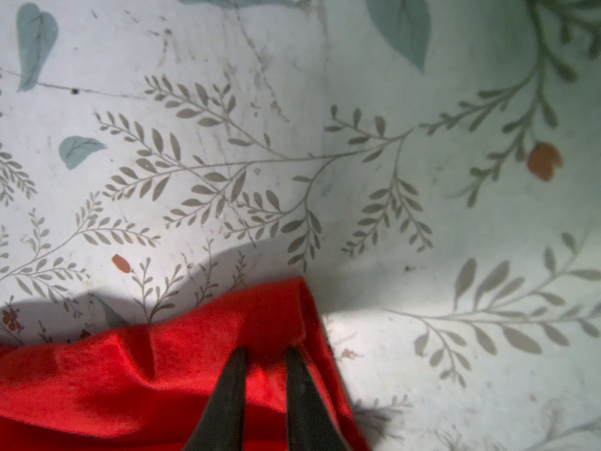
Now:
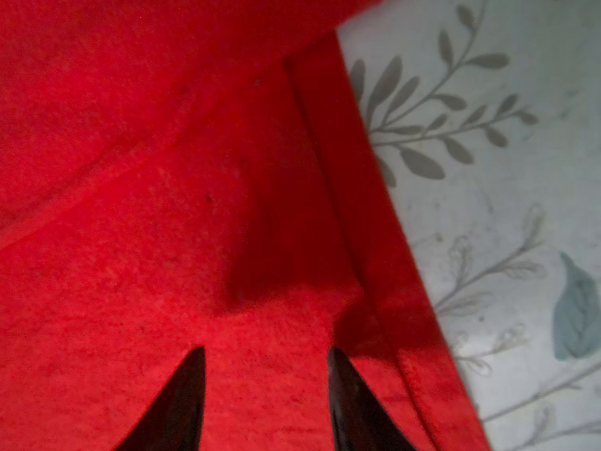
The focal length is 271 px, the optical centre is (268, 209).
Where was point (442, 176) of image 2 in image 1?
[539, 352]
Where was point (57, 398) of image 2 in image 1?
out of view
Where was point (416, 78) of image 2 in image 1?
[522, 278]
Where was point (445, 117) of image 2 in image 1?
[546, 309]
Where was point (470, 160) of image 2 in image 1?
[566, 343]
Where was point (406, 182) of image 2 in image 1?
[506, 352]
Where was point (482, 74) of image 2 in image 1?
[581, 283]
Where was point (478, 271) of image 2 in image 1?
[569, 429]
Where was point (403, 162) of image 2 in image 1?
[504, 337]
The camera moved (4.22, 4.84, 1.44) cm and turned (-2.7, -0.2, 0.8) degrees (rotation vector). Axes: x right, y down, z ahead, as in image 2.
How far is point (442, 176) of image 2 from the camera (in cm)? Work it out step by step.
In image 1: (539, 352)
Lens distortion: small, but non-square pixels can throw off triangulation
Depth by eye ~ 7.8 cm
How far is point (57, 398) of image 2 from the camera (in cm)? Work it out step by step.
In image 1: out of view, so can't triangulate
Depth by eye ~ 15.0 cm
